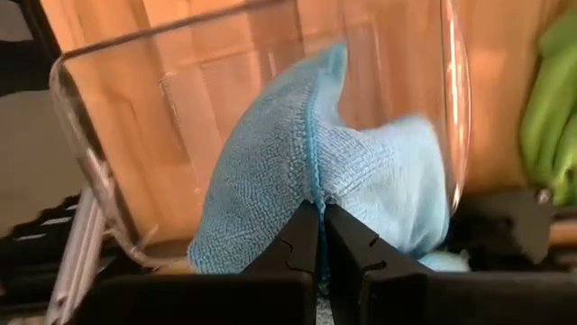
How far does the camera sit from the blue towel at (311,184)? Reply in plain English.
That's 10.0 cm.
How far does the camera sit from pixel (33,279)? Reply in plain English.
That's 35.5 cm.
How far does the camera sit from pixel (84,302)? Reply in plain English.
That's 3.6 cm.
How far does the camera sit from pixel (360,223)? Reply in plain English.
That's 8.4 cm.
How far does the camera sit from pixel (257,24)? Reply in plain English.
That's 25.2 cm.
